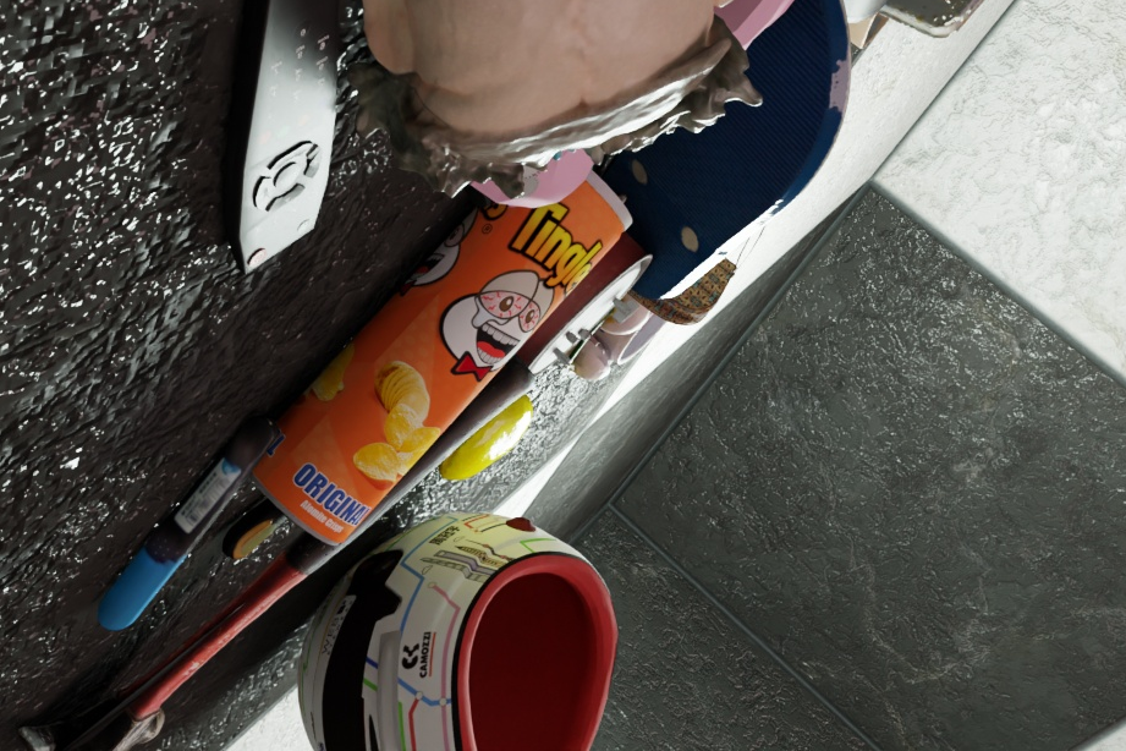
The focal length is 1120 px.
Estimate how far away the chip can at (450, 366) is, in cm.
54.3
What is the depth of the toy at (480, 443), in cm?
88.4
